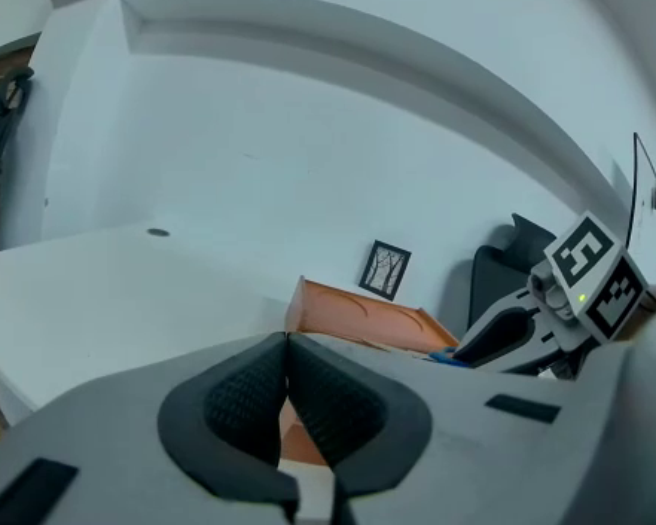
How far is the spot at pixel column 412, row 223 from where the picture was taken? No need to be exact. 32 inches.
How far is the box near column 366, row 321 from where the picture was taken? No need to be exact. 16 inches.
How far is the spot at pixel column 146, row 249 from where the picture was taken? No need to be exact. 19 inches.
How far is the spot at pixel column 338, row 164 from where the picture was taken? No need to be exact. 28 inches.
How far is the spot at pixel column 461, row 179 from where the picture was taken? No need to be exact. 31 inches.
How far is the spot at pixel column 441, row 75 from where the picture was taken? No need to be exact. 25 inches.
